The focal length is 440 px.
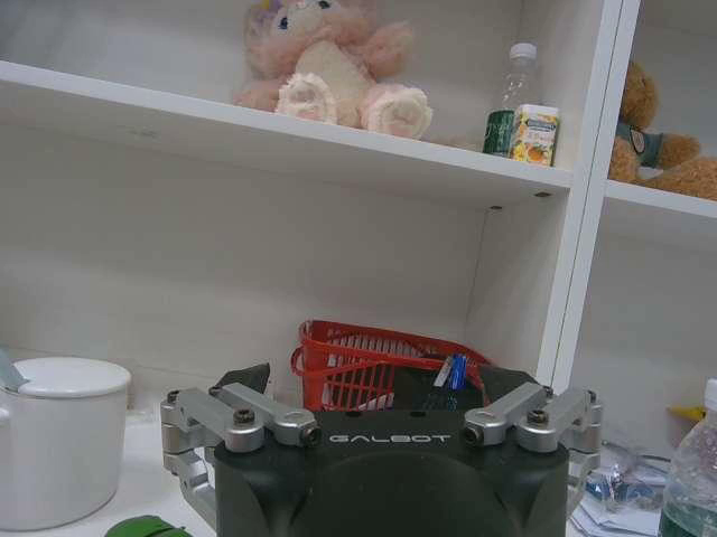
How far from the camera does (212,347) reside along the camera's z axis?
66.8cm

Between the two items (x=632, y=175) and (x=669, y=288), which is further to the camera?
(x=669, y=288)

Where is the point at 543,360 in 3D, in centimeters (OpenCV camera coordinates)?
(20.1, 9.4, 46.1)

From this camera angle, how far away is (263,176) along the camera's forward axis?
66.5cm

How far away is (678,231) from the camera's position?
1.889 feet

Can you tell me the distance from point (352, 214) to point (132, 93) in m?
0.343

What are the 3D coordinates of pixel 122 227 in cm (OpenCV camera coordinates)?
(-34.5, -6.7, 65.4)

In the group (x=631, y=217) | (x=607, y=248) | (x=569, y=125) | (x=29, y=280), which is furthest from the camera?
(x=607, y=248)

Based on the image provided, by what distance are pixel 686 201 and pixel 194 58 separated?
668 millimetres

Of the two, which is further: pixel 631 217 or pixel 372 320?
pixel 372 320

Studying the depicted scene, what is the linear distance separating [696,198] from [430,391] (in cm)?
35.4

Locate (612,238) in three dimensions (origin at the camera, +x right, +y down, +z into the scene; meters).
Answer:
(0.420, -0.055, 0.707)

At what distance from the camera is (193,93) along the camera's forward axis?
25.66 inches

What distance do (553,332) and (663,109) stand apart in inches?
19.87

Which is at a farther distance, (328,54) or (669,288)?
(669,288)

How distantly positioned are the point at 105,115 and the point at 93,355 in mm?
364

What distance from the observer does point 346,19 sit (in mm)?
571

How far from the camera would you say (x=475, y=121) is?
2.243 feet

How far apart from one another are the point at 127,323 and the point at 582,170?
641 millimetres

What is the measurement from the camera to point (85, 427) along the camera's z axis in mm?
305

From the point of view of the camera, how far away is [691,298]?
72.3 cm

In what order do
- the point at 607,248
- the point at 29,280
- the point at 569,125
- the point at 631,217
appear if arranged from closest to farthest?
the point at 569,125
the point at 631,217
the point at 29,280
the point at 607,248

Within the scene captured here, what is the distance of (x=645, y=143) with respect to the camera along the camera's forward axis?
2.044ft
